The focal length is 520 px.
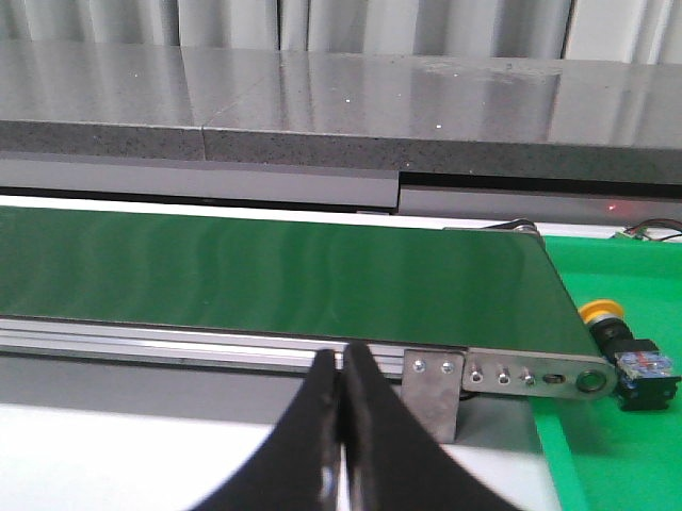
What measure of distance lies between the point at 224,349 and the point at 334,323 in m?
0.067

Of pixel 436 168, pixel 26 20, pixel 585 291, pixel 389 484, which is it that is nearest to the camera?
pixel 389 484

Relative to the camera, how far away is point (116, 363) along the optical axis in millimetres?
377

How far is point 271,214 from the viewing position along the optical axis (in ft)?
2.025

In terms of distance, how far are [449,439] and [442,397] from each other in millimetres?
34

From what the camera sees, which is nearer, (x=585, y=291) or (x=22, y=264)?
(x=22, y=264)

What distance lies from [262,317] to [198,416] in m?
0.083

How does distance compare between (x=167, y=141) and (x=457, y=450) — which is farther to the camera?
(x=167, y=141)

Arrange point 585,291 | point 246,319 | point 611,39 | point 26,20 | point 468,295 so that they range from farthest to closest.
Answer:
point 26,20 → point 611,39 → point 585,291 → point 468,295 → point 246,319

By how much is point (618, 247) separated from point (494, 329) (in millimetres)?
250

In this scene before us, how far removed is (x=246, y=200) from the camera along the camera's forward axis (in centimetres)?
63.3

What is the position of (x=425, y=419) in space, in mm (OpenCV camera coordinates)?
(53, 106, 315)

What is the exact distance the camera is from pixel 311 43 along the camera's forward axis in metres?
1.146

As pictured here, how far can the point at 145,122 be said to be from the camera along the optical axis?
599 millimetres

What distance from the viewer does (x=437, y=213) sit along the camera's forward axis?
24.46 inches

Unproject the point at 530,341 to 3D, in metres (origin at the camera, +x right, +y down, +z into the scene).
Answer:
(0.109, 0.055, 0.298)

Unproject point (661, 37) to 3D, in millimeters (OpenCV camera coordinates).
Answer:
(637, -404, 1040)

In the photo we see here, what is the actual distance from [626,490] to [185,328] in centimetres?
26.2

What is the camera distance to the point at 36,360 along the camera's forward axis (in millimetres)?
382

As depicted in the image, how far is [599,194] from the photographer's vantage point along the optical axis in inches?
23.37

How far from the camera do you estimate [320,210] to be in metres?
0.632

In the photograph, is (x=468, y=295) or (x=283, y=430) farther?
(x=468, y=295)

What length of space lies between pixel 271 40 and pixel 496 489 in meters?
1.056
